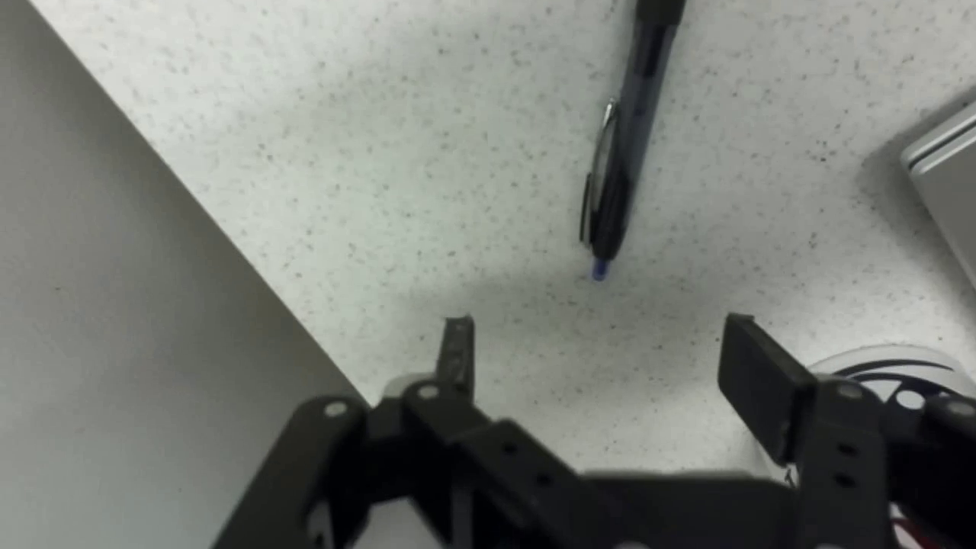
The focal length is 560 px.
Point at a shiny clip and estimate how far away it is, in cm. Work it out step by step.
Location: (600, 166)
Opposite edges: (582, 242), (610, 100)
Size in pixels = sqrt((610 - 582)^2 + (242 - 100)^2) = 145 px
True size: about 4.7 cm
Depth = focal length * true size / size in pixels = 560 * 4.7 / 145 = 18.2 cm
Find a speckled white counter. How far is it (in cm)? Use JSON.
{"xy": [457, 176], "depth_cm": 17.5}
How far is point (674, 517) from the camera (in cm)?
8.7
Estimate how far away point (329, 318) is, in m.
0.211
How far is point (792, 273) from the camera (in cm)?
19.3
